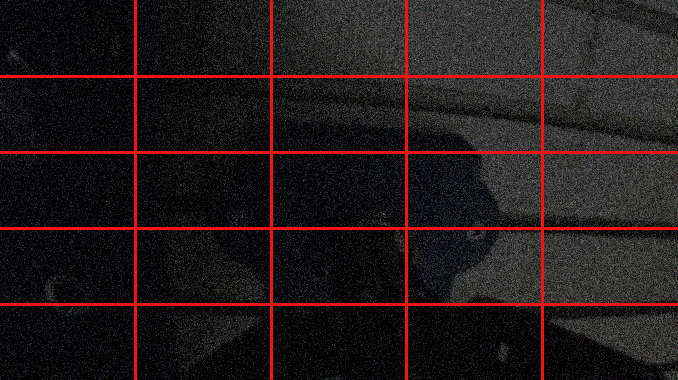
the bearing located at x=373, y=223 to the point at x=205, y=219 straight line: 2.8 in.
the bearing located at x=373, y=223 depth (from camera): 7.1 in.
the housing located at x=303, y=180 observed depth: 6.9 in.
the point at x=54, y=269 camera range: 7.9 in.
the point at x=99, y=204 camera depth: 7.5 in.
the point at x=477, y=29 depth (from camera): 7.2 in.
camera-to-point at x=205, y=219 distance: 8.1 in.
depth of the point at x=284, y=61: 7.2 in.
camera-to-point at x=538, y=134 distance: 8.0 in.
